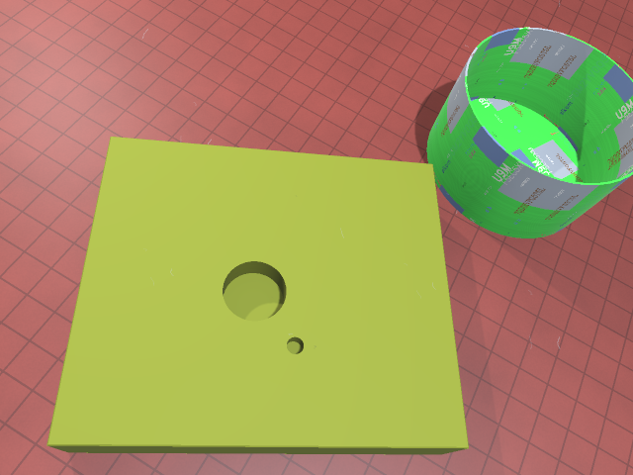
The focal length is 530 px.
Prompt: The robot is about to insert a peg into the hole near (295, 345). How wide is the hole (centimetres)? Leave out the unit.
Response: 0.7

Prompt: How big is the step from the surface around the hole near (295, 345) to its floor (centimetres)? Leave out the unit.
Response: 0.7

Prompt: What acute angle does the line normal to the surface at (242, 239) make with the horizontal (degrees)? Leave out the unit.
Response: 90

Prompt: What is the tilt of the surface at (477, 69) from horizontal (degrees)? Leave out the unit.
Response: 90

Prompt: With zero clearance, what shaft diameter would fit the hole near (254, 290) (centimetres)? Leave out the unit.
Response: 2.8

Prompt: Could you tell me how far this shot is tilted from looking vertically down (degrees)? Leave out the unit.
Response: 28

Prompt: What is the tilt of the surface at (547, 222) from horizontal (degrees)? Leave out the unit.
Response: 89

